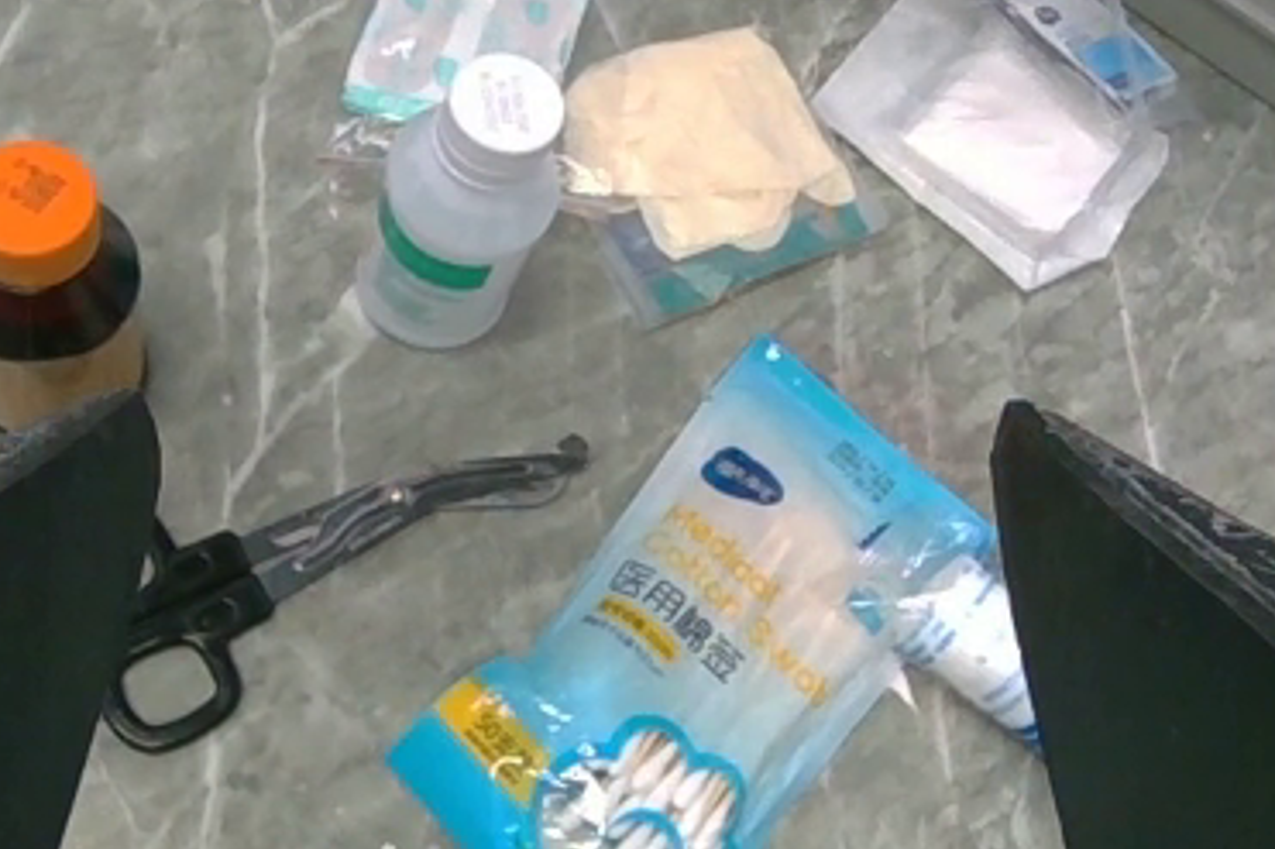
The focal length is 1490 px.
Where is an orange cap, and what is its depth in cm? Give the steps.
Pixel: (29, 214)
Edges: (30, 142), (30, 290)
Span in pixels = 290 − 142 = 148 px
True span ≈ 3.2 cm
Distance from the camera = focal length × true span / span in pixels = 1490 × 3.2 / 148 = 32.2 cm
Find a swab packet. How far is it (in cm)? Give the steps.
Pixel: (616, 751)
Edges: (582, 580), (812, 777)
Span in pixels = √((812 − 582)² + (777 − 580)²) = 303 px
True span ≈ 8.1 cm
Distance from the camera = focal length × true span / span in pixels = 1490 × 8.1 / 303 = 39.8 cm
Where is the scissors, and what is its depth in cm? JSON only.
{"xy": [221, 579], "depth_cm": 38.2}
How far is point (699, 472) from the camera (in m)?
0.423
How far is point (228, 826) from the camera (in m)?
0.359
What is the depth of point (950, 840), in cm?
40.3
